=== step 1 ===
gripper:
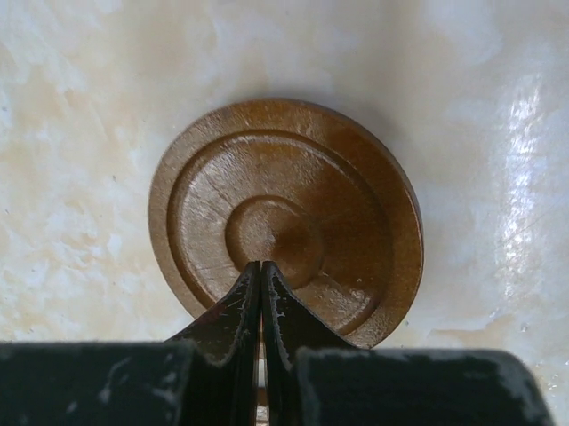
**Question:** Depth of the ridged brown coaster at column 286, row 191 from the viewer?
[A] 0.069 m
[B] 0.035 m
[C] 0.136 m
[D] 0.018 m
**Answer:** C

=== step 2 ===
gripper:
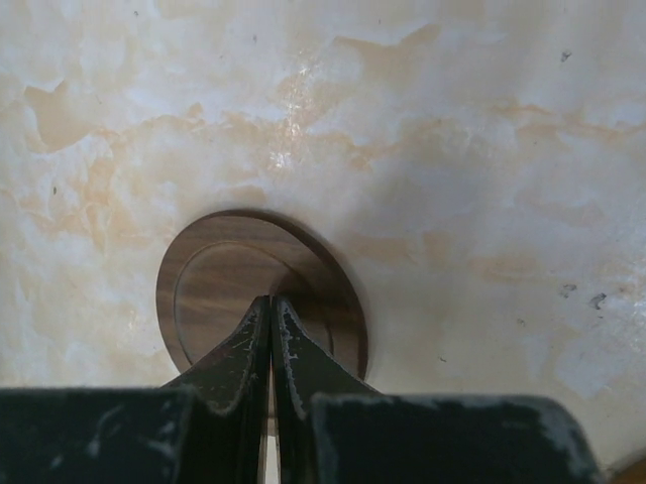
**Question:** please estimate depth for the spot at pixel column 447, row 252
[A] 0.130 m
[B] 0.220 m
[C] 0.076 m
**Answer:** A

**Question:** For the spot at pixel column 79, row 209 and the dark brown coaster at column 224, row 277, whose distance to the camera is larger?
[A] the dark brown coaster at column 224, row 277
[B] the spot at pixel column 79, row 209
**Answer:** B

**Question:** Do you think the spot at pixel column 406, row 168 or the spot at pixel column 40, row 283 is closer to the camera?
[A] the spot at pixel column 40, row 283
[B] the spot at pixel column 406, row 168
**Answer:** B

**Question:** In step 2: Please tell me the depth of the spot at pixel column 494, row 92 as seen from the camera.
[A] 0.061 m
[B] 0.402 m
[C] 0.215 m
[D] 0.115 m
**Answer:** D

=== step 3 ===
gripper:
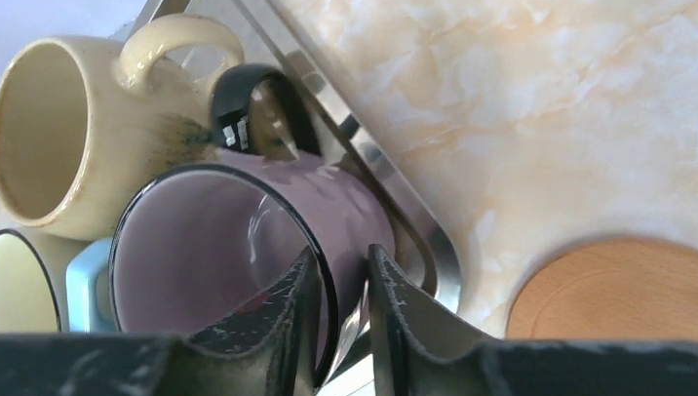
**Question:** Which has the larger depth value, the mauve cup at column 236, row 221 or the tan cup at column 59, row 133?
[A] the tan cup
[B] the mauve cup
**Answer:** A

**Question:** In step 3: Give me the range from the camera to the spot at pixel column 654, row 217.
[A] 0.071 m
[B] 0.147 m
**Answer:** B

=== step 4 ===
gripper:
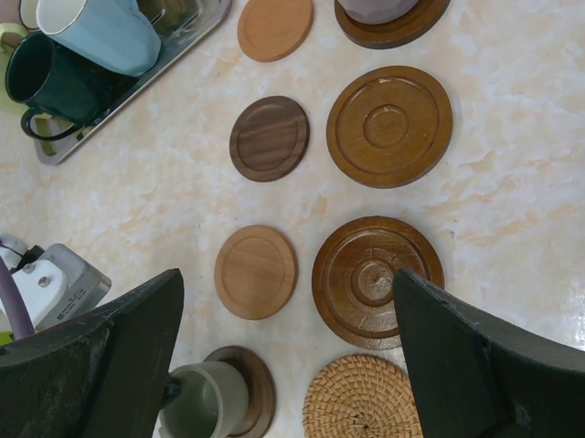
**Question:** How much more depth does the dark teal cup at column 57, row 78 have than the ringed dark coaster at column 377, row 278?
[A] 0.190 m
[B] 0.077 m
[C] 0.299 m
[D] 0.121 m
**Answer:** D

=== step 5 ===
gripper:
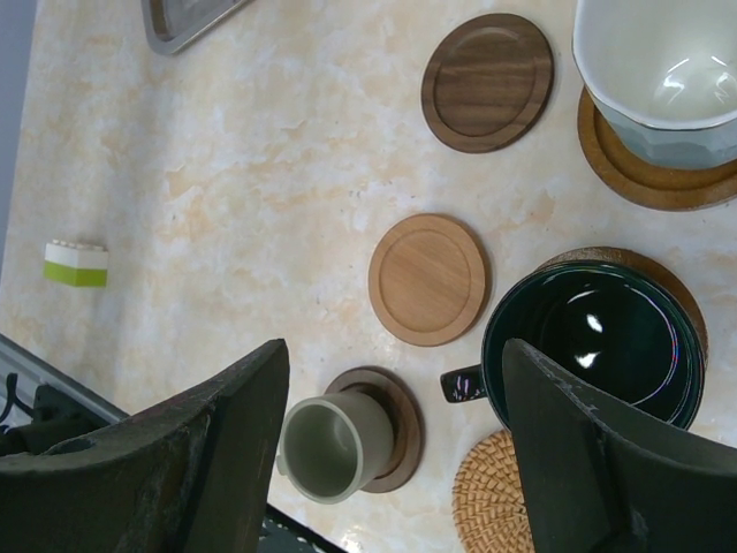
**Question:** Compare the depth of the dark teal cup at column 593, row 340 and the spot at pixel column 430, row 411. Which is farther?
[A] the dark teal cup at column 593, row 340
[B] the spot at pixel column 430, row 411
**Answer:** B

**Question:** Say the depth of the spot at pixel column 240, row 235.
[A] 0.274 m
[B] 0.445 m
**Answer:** B

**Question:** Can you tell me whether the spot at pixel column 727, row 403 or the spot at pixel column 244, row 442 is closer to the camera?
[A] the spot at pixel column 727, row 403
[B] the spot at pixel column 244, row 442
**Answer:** B

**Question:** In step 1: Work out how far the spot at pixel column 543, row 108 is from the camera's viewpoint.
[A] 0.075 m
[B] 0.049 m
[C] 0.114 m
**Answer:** C

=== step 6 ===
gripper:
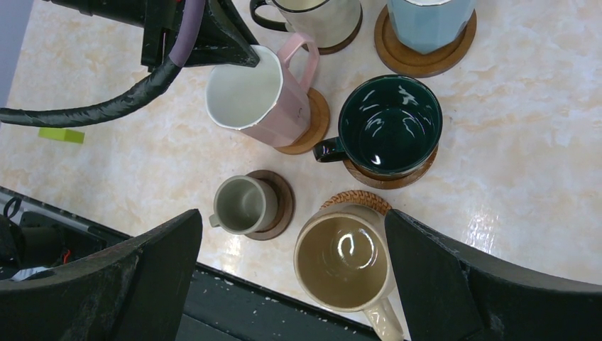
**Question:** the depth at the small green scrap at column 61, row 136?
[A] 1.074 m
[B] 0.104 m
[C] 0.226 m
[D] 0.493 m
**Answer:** D

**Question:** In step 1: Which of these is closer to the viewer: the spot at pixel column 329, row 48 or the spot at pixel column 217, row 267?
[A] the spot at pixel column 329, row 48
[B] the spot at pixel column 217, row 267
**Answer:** A

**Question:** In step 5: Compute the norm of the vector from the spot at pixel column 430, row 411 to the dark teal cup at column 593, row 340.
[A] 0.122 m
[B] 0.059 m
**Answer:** A

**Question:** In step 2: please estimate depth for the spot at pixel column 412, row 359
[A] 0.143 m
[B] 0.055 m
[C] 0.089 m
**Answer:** A

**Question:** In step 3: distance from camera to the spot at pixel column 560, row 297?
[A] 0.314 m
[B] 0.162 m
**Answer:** B

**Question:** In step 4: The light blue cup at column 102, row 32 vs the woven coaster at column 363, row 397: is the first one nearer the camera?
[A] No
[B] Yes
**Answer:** A

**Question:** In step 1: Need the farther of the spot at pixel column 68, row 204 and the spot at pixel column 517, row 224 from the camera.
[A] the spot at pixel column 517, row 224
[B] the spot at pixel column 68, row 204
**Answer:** B

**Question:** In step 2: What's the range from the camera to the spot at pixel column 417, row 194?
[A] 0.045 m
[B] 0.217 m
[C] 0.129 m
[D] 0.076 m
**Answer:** C

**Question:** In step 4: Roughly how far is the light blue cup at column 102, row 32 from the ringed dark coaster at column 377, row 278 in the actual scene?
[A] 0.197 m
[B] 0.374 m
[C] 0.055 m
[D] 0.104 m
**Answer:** B

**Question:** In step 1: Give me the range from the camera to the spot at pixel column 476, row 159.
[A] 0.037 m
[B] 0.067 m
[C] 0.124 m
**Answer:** C

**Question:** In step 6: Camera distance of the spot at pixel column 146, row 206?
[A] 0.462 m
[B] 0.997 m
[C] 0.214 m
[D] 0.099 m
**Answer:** A

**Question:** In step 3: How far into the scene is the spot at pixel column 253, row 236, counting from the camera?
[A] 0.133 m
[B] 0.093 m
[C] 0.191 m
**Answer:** C

